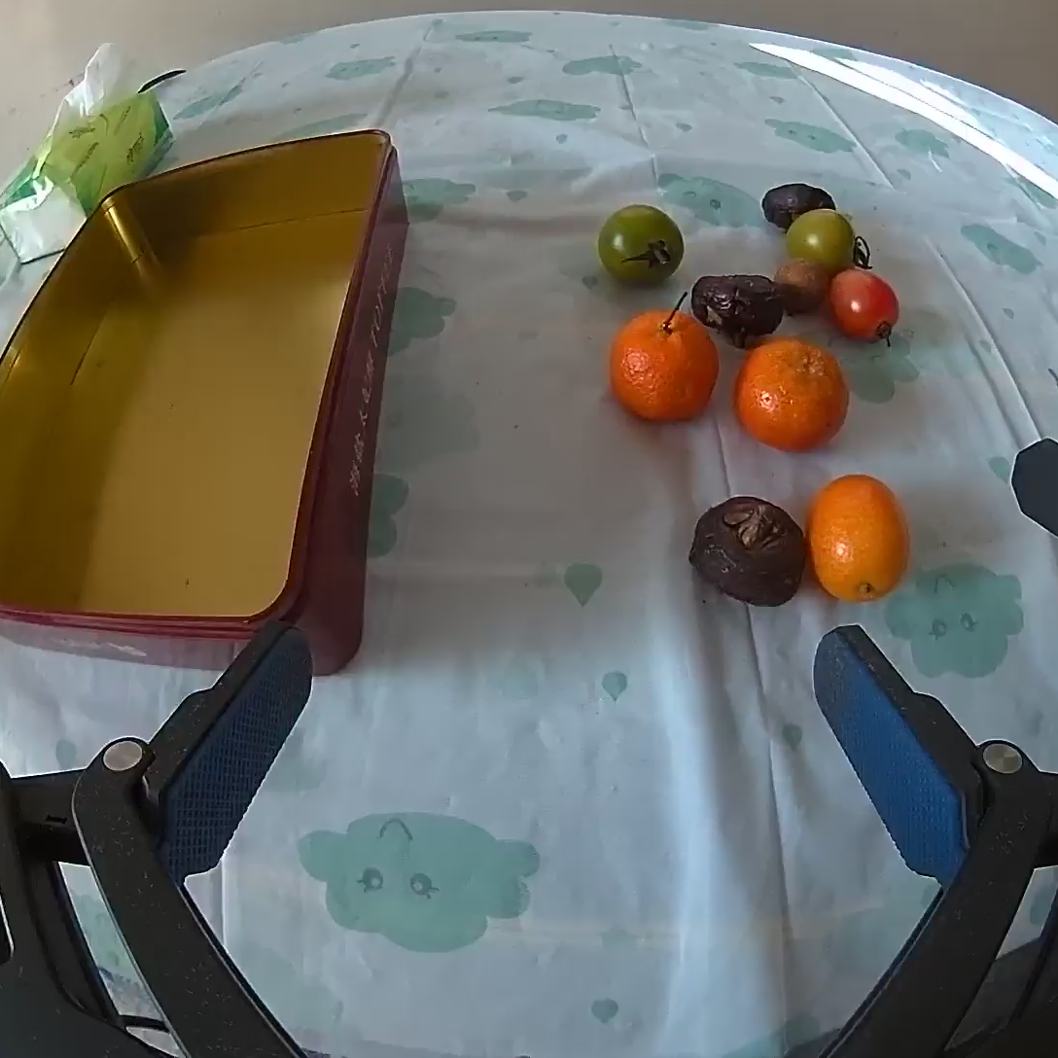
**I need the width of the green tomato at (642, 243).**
To grasp the green tomato at (642, 243), the gripper must open about 3.7 centimeters.

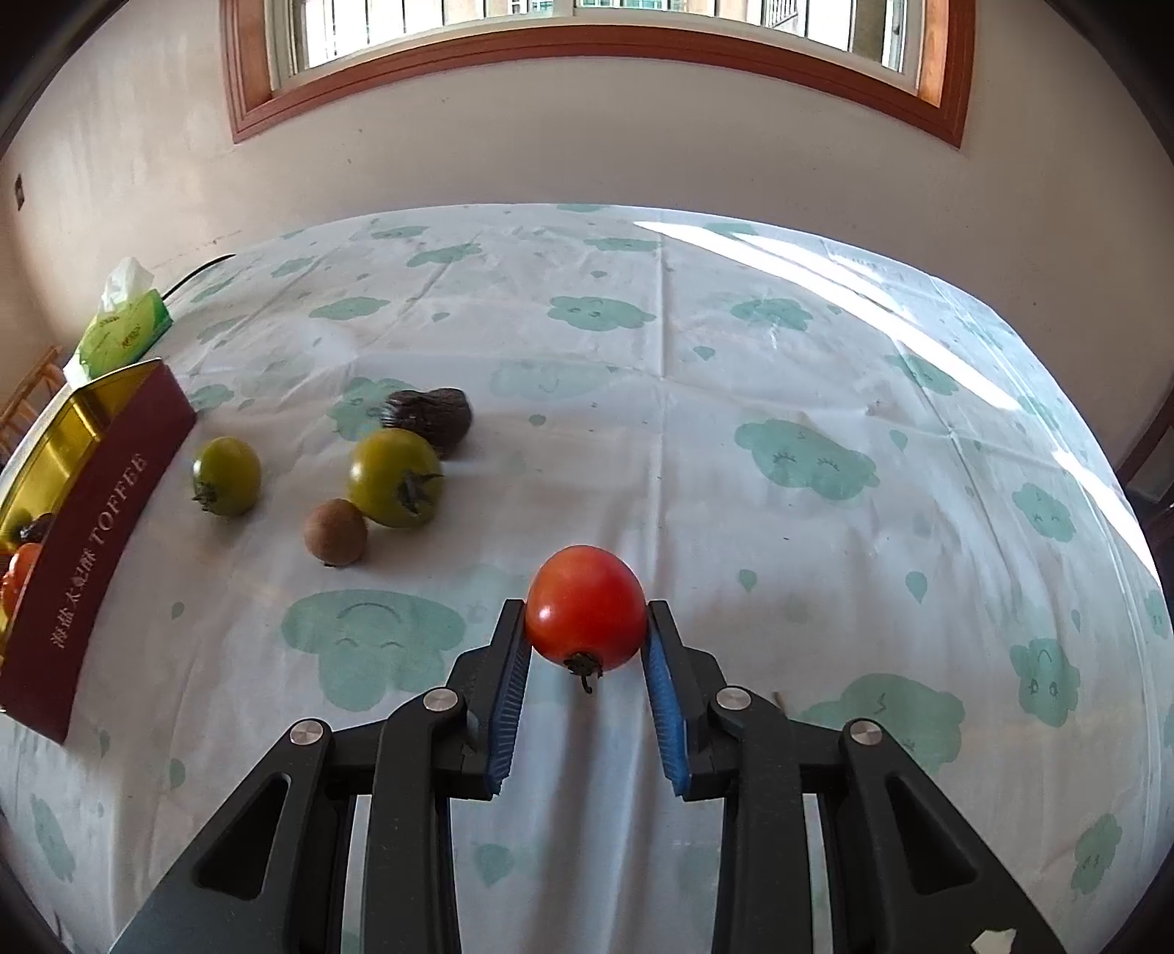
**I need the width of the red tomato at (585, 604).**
To grasp the red tomato at (585, 604), the gripper must open about 3.1 centimeters.

